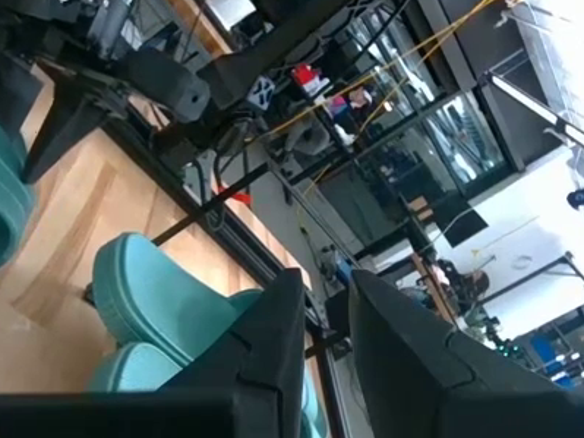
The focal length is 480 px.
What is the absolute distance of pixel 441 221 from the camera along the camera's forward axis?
4.368 meters

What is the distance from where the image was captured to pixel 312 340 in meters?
0.747

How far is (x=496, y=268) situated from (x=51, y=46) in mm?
4623

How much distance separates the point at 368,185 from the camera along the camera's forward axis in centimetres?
492.5

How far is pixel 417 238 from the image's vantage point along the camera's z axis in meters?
4.410

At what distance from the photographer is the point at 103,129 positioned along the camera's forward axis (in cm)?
54.0

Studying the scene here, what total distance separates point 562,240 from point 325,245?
2.233m

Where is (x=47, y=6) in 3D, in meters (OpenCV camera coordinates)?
(-0.128, -0.112, 0.246)

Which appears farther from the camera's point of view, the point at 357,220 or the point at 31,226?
the point at 357,220

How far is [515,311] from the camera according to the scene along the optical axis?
4.251 metres

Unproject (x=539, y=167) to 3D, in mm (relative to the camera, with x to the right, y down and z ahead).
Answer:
(2357, -490, 4513)

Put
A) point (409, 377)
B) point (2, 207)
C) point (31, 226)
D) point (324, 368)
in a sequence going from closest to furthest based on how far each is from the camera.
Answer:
point (409, 377), point (2, 207), point (31, 226), point (324, 368)

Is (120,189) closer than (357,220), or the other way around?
(120,189)

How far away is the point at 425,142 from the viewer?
4796mm

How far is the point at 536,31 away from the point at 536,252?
204.9 cm

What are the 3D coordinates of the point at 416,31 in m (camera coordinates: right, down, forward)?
(1.242, -1.872, 4.699)

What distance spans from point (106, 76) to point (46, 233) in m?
0.152

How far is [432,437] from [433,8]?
5185 millimetres

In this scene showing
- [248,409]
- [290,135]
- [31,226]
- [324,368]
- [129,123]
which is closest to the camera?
[248,409]

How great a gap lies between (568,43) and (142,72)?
4777 mm

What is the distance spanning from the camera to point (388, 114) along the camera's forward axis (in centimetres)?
486.0

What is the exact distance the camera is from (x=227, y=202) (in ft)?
2.342

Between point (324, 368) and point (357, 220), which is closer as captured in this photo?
point (324, 368)
